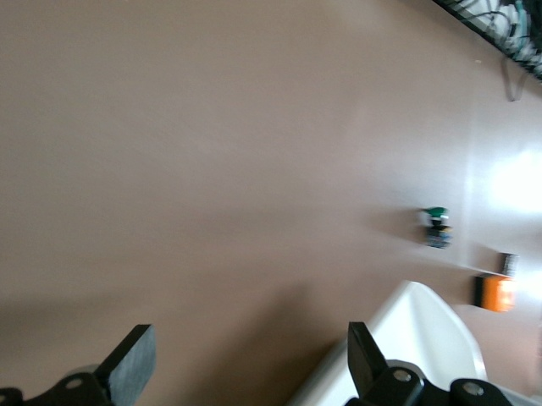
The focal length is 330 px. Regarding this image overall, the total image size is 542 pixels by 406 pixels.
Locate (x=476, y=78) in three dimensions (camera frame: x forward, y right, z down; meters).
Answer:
(0.743, 0.463, -0.294)

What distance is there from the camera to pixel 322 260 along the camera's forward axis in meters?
0.491

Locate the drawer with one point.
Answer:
[415,330]

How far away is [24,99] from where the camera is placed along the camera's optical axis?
10.49 inches

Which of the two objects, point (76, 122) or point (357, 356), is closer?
point (357, 356)

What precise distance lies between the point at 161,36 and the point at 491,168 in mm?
848

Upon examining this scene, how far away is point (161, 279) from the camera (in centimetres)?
34.7

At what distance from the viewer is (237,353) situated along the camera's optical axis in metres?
0.413

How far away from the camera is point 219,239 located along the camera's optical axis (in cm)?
38.5

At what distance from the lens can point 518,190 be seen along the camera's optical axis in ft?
3.187

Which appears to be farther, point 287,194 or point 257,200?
point 287,194

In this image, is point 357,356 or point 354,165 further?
point 354,165

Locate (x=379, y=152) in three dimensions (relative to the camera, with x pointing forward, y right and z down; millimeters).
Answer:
(553, 179, -91)

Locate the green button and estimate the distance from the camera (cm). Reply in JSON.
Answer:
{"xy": [436, 227], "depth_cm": 65.9}

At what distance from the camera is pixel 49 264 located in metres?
0.286

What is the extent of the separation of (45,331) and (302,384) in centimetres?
35.3

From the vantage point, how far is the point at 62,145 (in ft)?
0.933

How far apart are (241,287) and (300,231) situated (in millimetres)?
113

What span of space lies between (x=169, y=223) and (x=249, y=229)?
101 millimetres
